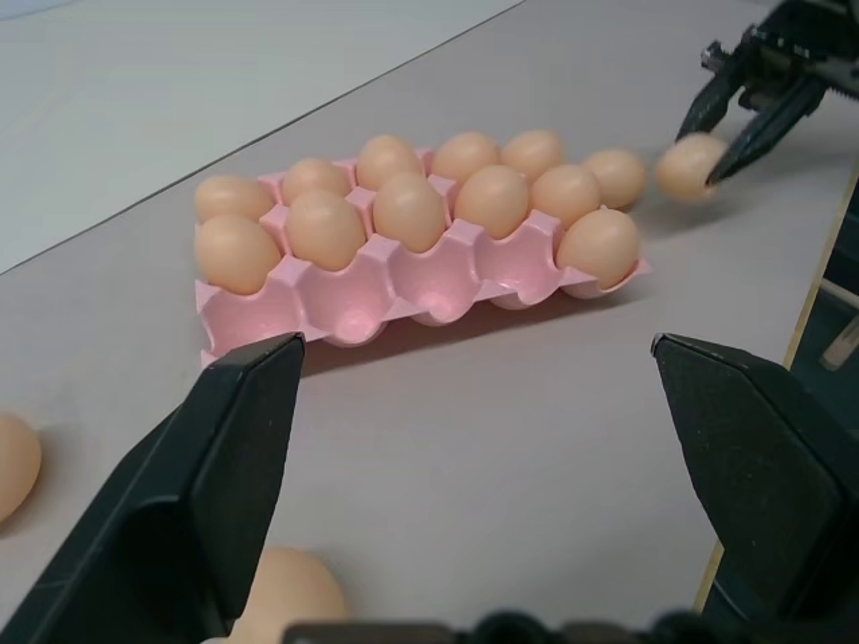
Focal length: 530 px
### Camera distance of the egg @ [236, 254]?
255 mm

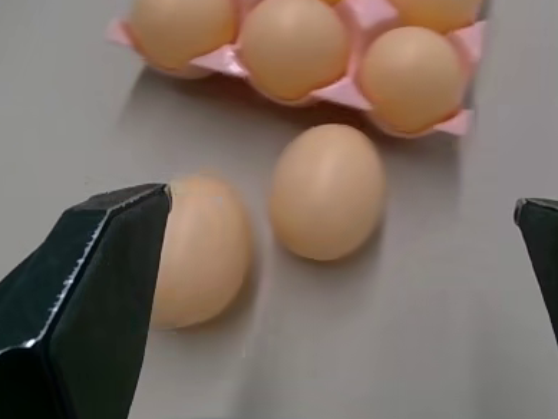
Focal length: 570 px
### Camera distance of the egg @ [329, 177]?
179 mm

